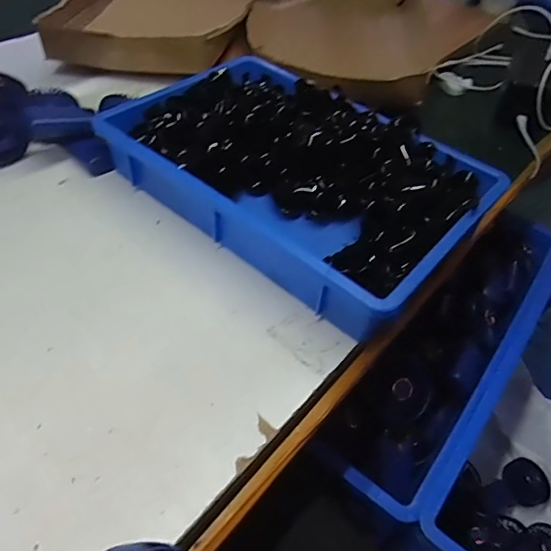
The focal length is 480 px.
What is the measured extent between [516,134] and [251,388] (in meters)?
0.678

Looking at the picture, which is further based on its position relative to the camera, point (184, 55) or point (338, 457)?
point (184, 55)

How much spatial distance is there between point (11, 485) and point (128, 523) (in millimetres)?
97

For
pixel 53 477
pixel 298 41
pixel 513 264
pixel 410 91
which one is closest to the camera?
pixel 53 477

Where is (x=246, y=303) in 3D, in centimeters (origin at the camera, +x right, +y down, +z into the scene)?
(-3.1, 2.9, 51.2)

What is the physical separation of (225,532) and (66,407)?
0.172 m

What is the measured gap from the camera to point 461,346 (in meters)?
0.731

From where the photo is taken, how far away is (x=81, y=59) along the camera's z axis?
2.708ft

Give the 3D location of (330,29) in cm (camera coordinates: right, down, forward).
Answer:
(12.3, -54.7, 107.2)

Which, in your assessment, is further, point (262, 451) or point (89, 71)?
point (89, 71)

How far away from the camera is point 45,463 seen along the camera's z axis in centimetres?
38.6

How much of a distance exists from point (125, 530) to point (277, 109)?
500 millimetres

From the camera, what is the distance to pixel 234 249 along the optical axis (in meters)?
0.555

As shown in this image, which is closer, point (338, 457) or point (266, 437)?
point (266, 437)

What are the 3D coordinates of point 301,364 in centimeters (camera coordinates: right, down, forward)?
(2.6, 8.6, 46.8)

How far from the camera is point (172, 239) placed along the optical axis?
569mm

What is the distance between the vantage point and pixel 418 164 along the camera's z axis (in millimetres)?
591

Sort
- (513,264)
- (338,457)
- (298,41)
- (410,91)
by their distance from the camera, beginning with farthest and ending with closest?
1. (298,41)
2. (513,264)
3. (410,91)
4. (338,457)

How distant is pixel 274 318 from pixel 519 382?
2.977 feet

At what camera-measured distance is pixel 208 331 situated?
48.6 cm

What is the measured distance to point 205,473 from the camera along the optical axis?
15.42 inches

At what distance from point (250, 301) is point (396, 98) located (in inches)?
18.36

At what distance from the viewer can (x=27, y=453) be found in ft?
1.284
